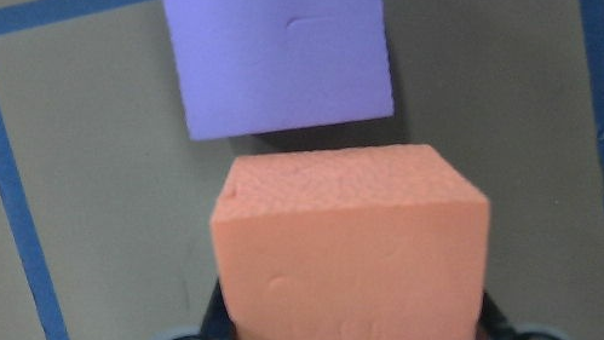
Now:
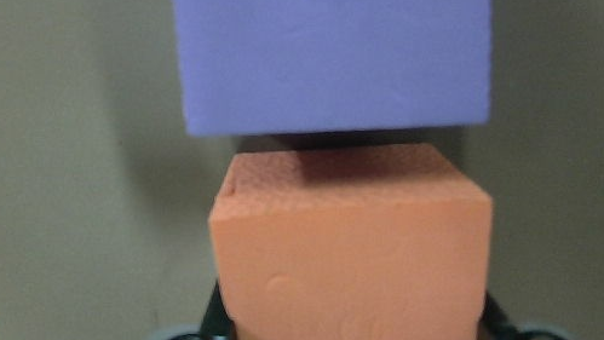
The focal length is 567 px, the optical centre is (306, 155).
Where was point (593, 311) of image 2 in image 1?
[529, 258]
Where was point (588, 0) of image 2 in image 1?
[495, 14]
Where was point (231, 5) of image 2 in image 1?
[212, 51]
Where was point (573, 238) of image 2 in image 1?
[505, 201]
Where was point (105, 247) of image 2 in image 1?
[142, 234]
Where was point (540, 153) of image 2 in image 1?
[471, 135]
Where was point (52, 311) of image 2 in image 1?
[106, 287]
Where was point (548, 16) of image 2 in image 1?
[465, 29]
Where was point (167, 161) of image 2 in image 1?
[184, 165]
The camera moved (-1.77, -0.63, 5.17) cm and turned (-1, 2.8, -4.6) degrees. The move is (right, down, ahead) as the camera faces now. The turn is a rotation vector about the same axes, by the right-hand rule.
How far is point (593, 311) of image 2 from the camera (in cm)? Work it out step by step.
In image 1: (529, 258)
Lens distortion: small
With the camera's turn undone = (529, 258) rotated by (1, -2.8, 4.6) degrees = (489, 262)
Disparity in x = 489 - 593 = -104 px
Pixels from centre = 489 - 306 = 183 px
Depth = (focal length * move right - pixels from centre * move ahead) / disparity = (567 * (-1.77) - 183 * 5.17) / (-104) = (-1003.59 - 946.11) / (-104) = -1949.7 / (-104) = 18.7 cm
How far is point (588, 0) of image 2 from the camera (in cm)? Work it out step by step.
In image 1: (495, 14)
Lens distortion: small
With the camera's turn undone = (495, 14) rotated by (1, -2.8, 4.6) degrees = (476, 20)
Disparity in x = 476 - 588 = -112 px
Pixels from centre = 476 - 306 = 170 px
Depth = (focal length * move right - pixels from centre * move ahead) / disparity = (567 * (-1.77) - 170 * 5.17) / (-112) = (-1003.59 - 878.9) / (-112) = -1882.49 / (-112) = 16.8 cm
